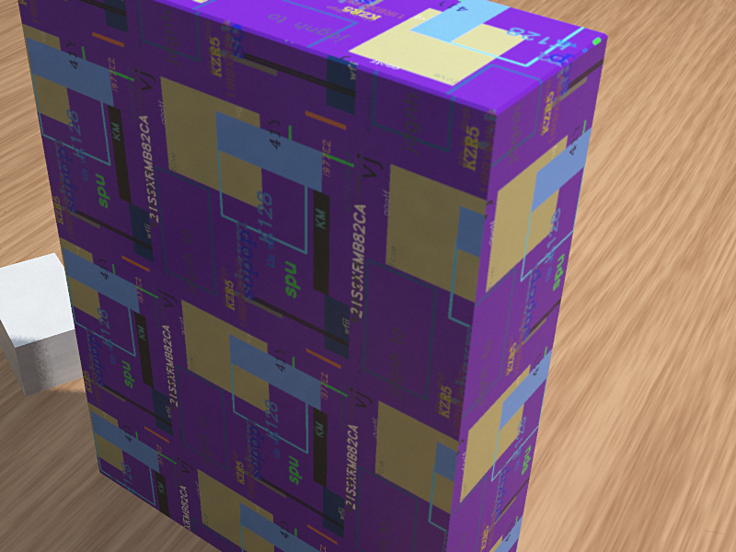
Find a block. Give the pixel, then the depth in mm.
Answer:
(38, 324), 465 mm

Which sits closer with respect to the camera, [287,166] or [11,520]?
[287,166]

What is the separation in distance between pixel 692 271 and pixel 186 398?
0.319 metres

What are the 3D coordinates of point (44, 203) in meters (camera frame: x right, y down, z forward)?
(-0.188, -0.042, 0.600)

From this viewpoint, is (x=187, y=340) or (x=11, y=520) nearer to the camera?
(x=187, y=340)

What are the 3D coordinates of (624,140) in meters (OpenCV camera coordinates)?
(0.171, -0.090, 0.686)

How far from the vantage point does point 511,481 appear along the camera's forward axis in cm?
34.5

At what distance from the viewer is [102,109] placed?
1.024 feet

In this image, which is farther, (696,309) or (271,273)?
(696,309)

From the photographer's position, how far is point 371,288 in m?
0.278

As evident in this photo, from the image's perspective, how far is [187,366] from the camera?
0.352 metres

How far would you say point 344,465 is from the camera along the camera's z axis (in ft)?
1.065

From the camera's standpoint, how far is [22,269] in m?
0.499

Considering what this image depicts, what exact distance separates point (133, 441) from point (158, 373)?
0.049 meters

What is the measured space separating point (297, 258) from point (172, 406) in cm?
10.8

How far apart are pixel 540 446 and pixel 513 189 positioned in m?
0.227

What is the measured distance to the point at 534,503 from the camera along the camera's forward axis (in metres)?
0.426

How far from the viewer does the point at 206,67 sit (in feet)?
0.905
